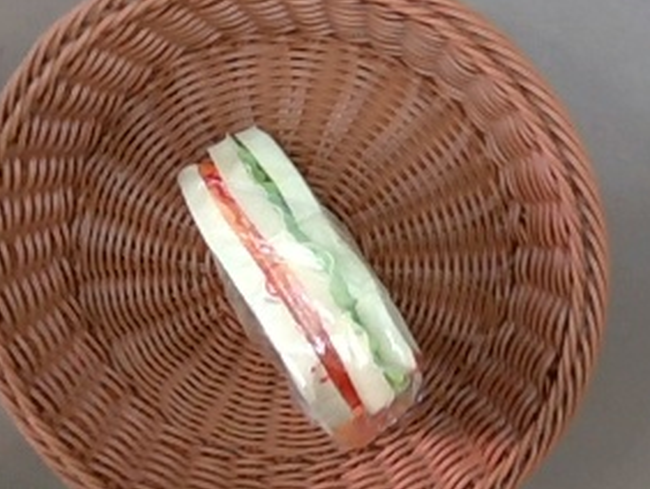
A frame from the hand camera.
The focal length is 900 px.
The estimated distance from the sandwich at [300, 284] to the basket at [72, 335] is 15.4 cm.
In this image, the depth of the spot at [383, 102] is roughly 42.2 cm.
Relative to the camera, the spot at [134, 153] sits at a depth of 44.0 cm.
